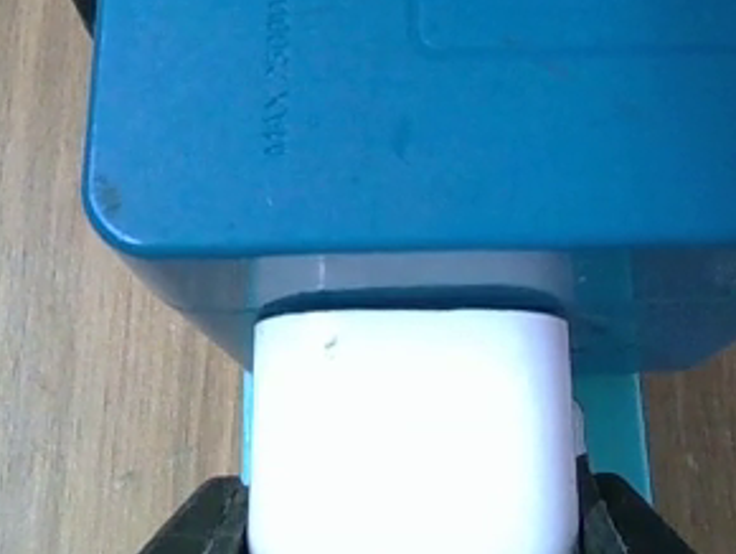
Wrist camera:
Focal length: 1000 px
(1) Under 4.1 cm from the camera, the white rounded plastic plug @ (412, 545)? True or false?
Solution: False
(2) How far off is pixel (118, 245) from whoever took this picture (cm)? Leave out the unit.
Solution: 6.7
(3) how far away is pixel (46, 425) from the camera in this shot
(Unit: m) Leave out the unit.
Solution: 0.153
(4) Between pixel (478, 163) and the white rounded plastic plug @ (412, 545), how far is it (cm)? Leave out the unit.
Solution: 2.9
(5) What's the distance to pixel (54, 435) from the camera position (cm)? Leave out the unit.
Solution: 15.3
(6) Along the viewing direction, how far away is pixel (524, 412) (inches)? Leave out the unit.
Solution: 3.0
